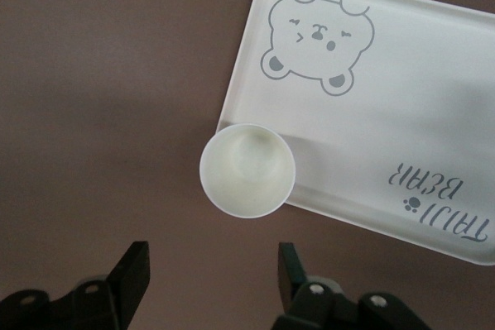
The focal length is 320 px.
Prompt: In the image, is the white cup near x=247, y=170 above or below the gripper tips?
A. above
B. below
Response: A

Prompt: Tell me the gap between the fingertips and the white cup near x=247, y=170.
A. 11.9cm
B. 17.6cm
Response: B

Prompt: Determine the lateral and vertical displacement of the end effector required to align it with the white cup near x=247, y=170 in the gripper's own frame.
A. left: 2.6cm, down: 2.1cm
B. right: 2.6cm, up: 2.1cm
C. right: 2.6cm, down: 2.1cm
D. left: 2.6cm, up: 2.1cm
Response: B

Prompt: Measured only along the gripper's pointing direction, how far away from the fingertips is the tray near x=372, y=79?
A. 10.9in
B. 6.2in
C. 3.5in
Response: B

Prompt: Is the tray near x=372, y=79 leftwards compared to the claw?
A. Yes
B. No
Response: B

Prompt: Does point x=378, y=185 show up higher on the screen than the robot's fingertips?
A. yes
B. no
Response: A

